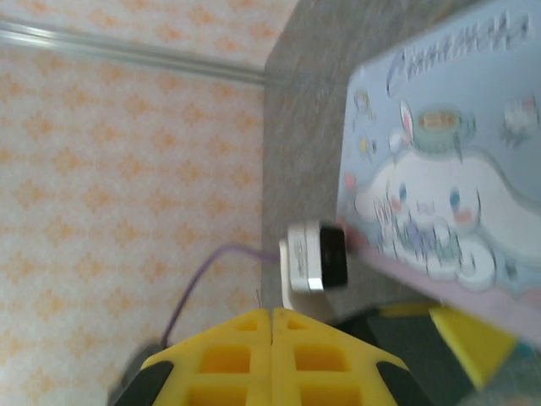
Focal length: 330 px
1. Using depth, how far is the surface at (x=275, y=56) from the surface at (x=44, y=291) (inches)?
Approximately 25.8 in.
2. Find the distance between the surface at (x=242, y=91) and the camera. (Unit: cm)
Roughly 82.6 cm.
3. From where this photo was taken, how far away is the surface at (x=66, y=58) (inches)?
Depth: 27.9 in.
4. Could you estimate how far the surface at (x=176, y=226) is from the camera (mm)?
The depth is 727 mm.
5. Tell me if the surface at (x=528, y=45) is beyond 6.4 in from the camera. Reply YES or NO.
NO
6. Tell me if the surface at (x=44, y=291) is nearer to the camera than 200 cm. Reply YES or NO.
YES
